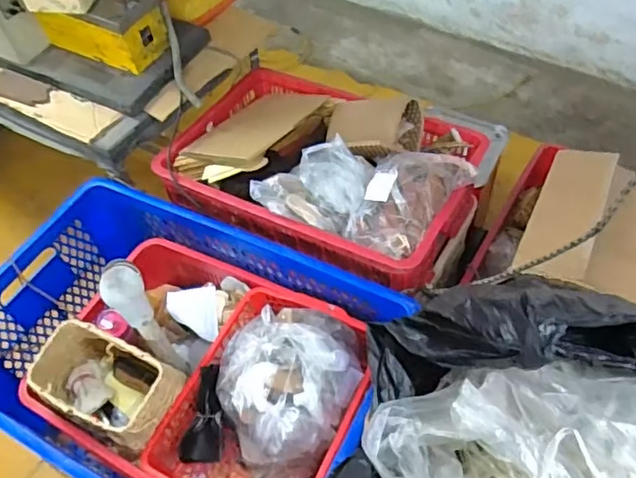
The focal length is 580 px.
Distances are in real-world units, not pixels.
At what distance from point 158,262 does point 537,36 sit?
177.0 cm

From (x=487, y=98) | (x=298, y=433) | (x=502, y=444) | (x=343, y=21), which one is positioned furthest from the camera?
(x=343, y=21)

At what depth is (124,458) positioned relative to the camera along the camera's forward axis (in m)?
1.019

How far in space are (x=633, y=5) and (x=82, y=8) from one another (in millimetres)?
1772

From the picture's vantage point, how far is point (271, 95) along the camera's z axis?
53.51 inches

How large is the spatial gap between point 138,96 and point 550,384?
0.933m

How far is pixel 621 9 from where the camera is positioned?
198.1cm

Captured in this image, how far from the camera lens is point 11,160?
6.677 ft

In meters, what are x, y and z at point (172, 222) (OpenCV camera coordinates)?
(-0.300, -0.034, 1.188)

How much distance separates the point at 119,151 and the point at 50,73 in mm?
259

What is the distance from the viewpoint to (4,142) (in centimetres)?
204.0

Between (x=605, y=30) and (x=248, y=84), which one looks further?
(x=605, y=30)

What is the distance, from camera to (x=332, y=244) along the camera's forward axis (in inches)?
41.68

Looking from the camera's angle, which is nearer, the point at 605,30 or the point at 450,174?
the point at 450,174

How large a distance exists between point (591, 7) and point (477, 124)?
101.2 cm

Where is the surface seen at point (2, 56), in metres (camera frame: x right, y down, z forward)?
(-0.673, -0.389, 1.228)

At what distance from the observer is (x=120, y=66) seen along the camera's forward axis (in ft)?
3.883

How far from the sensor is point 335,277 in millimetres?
1056

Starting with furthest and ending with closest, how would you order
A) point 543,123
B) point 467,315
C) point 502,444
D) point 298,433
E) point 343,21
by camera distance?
1. point 343,21
2. point 543,123
3. point 298,433
4. point 467,315
5. point 502,444

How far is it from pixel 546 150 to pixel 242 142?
0.739 meters

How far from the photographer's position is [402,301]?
3.274ft

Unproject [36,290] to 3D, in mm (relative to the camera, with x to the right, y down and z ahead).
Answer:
(-572, 104, 1166)
